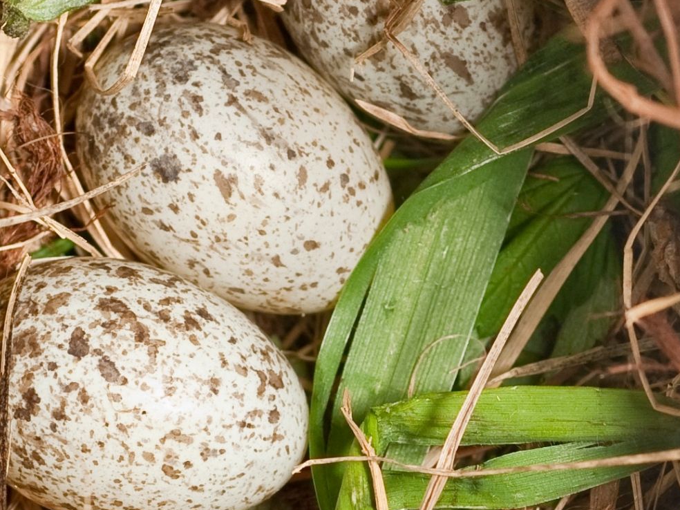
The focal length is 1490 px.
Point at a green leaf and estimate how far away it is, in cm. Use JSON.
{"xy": [437, 260], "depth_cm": 9.1}
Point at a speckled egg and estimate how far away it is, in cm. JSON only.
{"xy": [130, 395], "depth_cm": 8.2}
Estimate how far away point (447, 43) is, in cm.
8.9
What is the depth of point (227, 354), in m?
0.086
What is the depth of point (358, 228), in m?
0.091
